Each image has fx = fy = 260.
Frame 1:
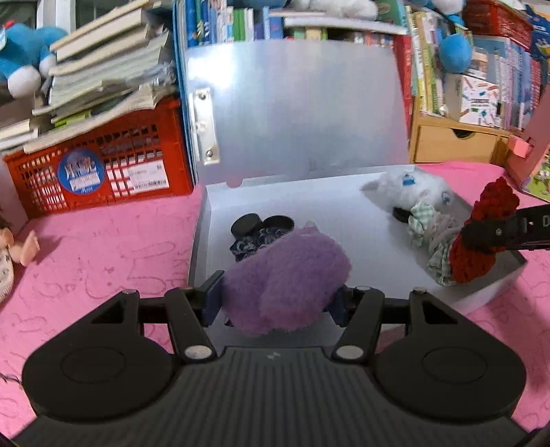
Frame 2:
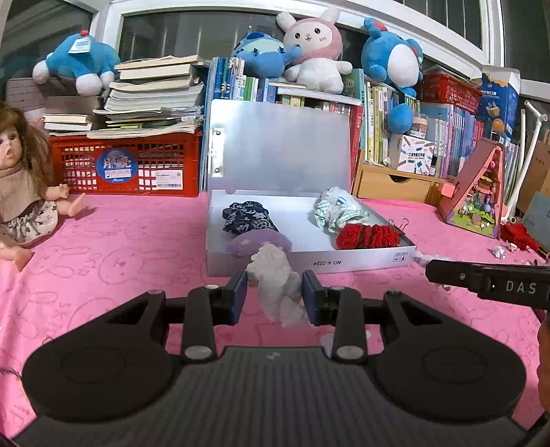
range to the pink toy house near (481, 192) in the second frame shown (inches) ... 20
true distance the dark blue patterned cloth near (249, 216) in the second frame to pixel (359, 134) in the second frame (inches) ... 14
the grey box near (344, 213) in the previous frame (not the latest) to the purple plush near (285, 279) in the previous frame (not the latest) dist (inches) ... 7
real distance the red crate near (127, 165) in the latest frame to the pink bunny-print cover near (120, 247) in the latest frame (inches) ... 10
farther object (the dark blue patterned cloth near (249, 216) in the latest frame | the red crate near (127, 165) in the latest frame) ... red crate
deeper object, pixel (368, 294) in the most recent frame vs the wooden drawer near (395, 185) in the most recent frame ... wooden drawer near (395, 185) in the most recent frame
